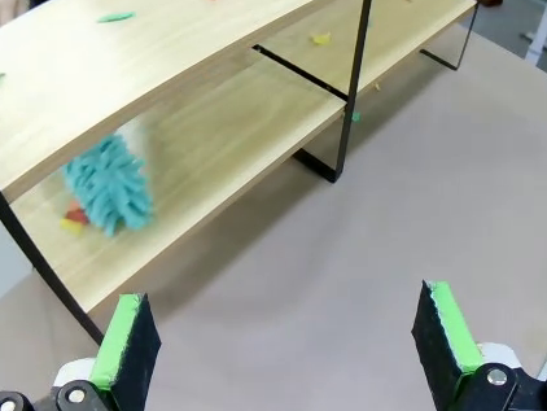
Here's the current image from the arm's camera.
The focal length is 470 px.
more distant of the spot at pixel (208, 44) / the spot at pixel (517, 44): spot at pixel (517, 44)
the spot at pixel (415, 148) to the spot at pixel (507, 235) depth separation (centimeters): 10
the spot at pixel (268, 297) to the spot at pixel (77, 143) dist (centimeters): 36
distance from camera to the spot at pixel (77, 143) (centimeters): 30
the spot at pixel (268, 297) depth (centimeters): 60
the spot at pixel (534, 349) camera depth (centimeters): 55
Distance (the spot at pixel (534, 349), the spot at pixel (507, 235)) (centimeters): 18
